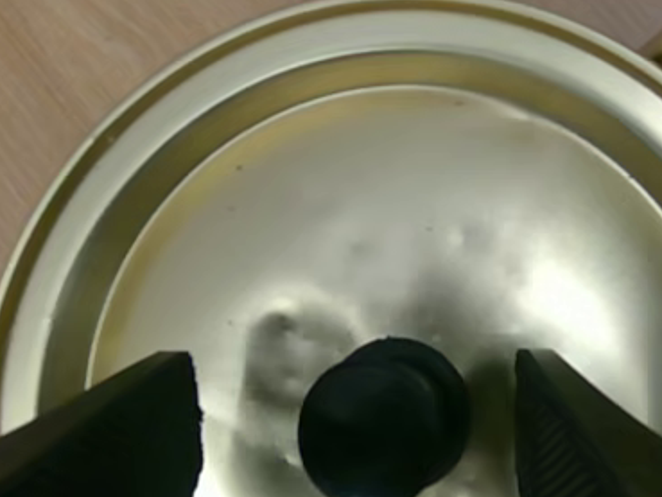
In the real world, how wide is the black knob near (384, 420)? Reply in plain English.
A grasp on the black knob near (384, 420) requires a jaw opening of about 3.2 centimeters.
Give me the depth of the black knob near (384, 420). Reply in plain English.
In camera coordinates, the black knob near (384, 420) has a depth of 11.0 centimeters.
